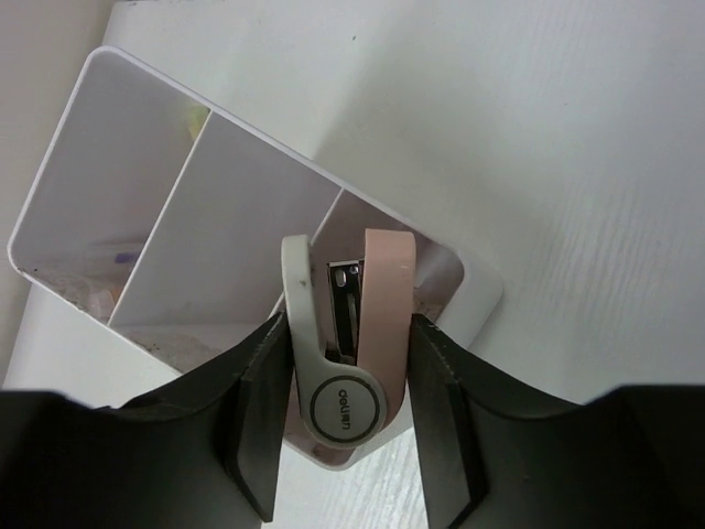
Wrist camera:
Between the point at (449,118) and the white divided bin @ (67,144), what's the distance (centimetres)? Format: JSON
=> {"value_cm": 17.5}
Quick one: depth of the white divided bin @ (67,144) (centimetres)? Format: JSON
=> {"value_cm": 16.3}
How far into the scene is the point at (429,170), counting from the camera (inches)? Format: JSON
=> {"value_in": 9.0}
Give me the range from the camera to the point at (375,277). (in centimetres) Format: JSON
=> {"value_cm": 12.2}
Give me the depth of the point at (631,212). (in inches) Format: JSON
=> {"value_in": 7.1}
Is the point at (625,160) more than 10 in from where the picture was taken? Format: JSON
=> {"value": false}
